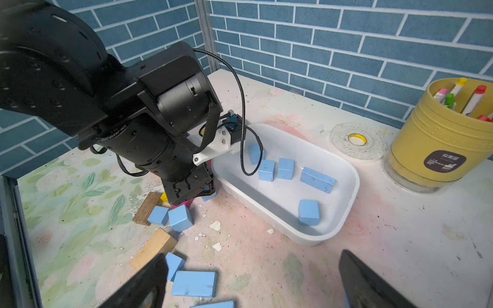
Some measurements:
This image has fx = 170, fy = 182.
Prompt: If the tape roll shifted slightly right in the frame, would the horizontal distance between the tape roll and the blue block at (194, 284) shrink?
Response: No.

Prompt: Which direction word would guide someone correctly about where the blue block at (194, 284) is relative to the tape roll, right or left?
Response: Left.

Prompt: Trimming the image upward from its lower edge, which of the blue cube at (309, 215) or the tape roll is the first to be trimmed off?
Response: The blue cube.

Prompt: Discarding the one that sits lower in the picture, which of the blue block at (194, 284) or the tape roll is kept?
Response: The tape roll.

